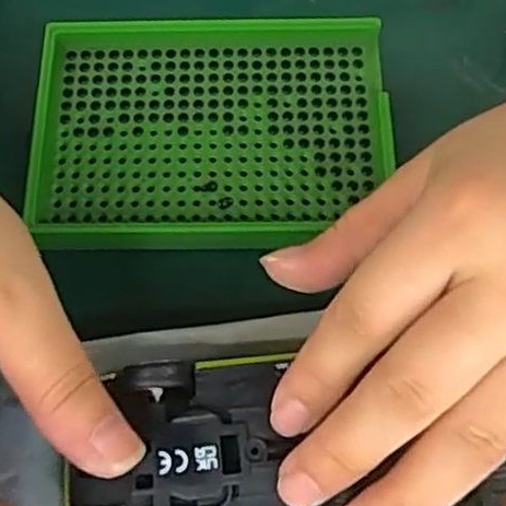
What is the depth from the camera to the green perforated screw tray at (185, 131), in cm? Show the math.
Edge pixels: (31, 136), (393, 131)
Physical span parallel to the image plane: about 14.4 cm
Span in pixels = sqrt((393 - 31)^2 + (136 - 131)^2) = 362 px
Focal length: about 720 px
Distance from the camera = focal length * physical span / span in pixels = 720 * 14.4 / 362 = 28.6 cm
